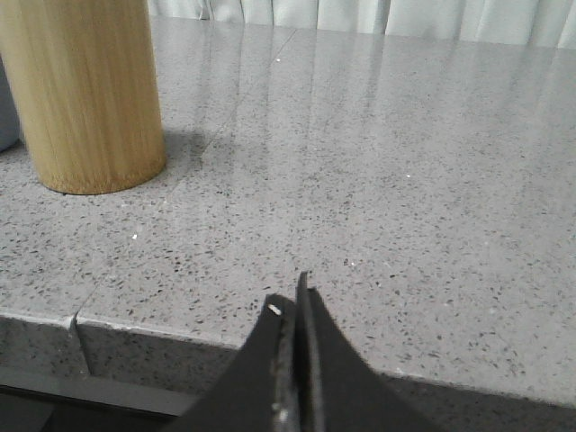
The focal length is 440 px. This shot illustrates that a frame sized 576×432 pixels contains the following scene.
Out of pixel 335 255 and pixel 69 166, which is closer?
pixel 335 255

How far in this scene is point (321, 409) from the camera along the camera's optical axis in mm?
66

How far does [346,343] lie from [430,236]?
0.578 feet

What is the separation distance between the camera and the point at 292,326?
95 millimetres

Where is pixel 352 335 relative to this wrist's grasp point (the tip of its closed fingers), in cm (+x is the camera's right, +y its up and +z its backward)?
(2.5, -2.2, -7.0)

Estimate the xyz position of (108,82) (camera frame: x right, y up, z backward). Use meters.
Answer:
(-0.096, 0.067, -0.243)

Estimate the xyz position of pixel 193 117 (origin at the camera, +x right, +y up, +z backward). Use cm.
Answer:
(-7.8, 7.6, -38.1)

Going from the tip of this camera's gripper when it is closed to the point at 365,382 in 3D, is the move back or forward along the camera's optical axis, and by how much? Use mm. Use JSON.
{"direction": "back", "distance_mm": 43}

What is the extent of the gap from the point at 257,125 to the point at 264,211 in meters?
0.132

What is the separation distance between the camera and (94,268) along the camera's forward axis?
8.45 inches

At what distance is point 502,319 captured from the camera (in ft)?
0.647

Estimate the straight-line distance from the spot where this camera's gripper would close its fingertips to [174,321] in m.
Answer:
0.089

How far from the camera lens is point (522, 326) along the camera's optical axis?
19.5cm

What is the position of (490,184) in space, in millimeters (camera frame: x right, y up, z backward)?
(138, 14, -301)

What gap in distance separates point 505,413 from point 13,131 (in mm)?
339

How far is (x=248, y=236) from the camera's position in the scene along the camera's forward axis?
0.793 feet

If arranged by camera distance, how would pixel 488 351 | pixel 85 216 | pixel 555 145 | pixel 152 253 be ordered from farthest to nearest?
pixel 555 145 > pixel 85 216 > pixel 152 253 > pixel 488 351

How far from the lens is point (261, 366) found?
3.10 inches

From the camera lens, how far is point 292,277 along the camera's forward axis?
8.44 inches

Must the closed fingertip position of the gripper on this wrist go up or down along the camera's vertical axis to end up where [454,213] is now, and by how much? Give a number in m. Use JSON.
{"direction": "up", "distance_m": 0.027}

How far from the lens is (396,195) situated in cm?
28.5

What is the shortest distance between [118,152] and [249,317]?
0.446ft

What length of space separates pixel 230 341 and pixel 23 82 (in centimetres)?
17.7

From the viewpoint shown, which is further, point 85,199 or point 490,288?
point 85,199

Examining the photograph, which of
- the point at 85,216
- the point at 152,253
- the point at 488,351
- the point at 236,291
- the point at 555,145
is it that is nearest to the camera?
the point at 488,351

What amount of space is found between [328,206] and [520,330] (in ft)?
0.396

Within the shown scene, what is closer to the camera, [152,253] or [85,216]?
[152,253]
